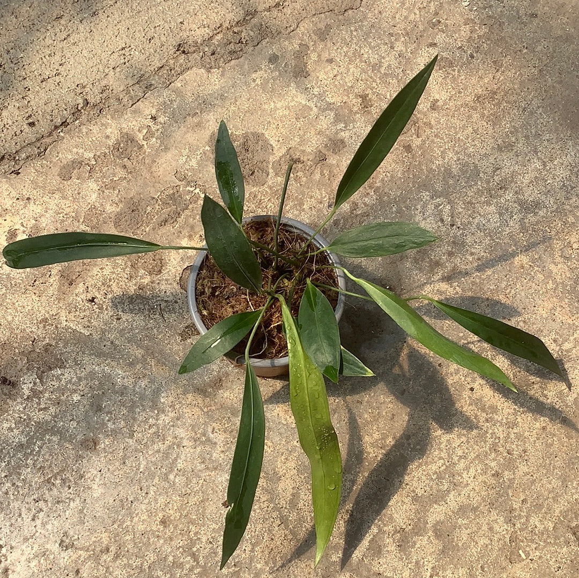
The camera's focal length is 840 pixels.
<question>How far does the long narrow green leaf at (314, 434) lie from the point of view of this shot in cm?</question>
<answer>approximately 58 centimetres</answer>
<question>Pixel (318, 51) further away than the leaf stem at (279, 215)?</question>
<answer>yes</answer>
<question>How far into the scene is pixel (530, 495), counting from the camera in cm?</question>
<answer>approximately 73 centimetres</answer>
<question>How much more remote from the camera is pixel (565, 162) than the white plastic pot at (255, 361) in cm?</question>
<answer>approximately 17 centimetres</answer>
